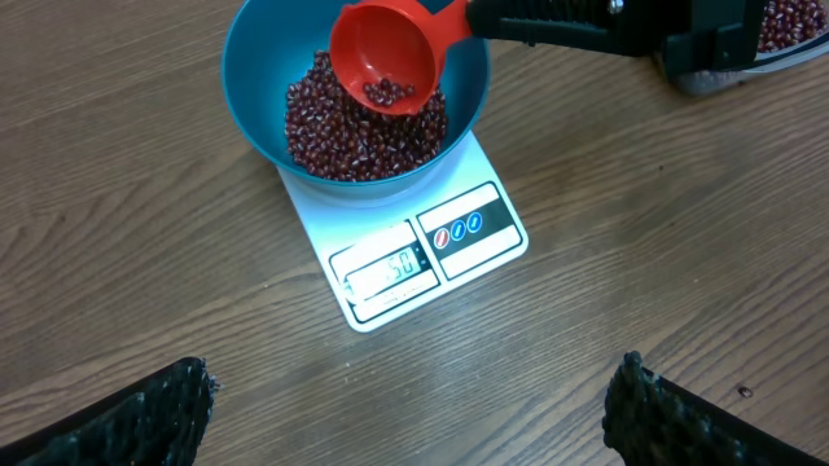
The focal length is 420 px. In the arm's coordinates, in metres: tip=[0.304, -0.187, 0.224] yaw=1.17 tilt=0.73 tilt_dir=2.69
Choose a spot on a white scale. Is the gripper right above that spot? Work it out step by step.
White scale: pixel (407, 245)
Where the gripper would land: (400, 360)
Gap right in the image ≈ 0.003 m
Gap up in the image ≈ 0.084 m
Image right, in the arm's axes = (cos(yaw), sin(yaw)) = (cos(1.17), sin(1.17)) = (0.390, 0.921)
Image up, in the arm's axes = (-sin(yaw), cos(yaw)) = (-0.921, 0.390)
Move = gap right · image right + gap up · image up = 0.003 · (0.390, 0.921) + 0.084 · (-0.921, 0.390) = (-0.076, 0.036) m
Goal = tip + move = (0.304, -0.187) + (-0.076, 0.036) = (0.228, -0.151) m
Length of the move = √((-0.076)² + 0.036²) = 0.084 m
Lined up (within 0.02 m)? 0.084 ≥ 0.02, so no
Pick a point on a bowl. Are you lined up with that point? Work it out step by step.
Bowl: pixel (280, 30)
Where the gripper would land: (400, 360)
Gap right in the image ≈ -0.089 m
Gap up in the image ≈ 0.224 m
Image right, in the arm's axes = (cos(yaw), sin(yaw)) = (cos(1.17), sin(1.17)) = (0.390, 0.921)
Image up, in the arm's axes = (-sin(yaw), cos(yaw)) = (-0.921, 0.390)
Move = gap right · image right + gap up · image up = -0.089 · (0.390, 0.921) + 0.224 · (-0.921, 0.390) = (-0.241, 0.005) m
Goal = tip + move = (0.304, -0.187) + (-0.241, 0.005) = (0.063, -0.182) m
Length of the move = √((-0.241)² + 0.005²) = 0.241 m
Lined up (within 0.02 m)? 0.241 ≥ 0.02, so no
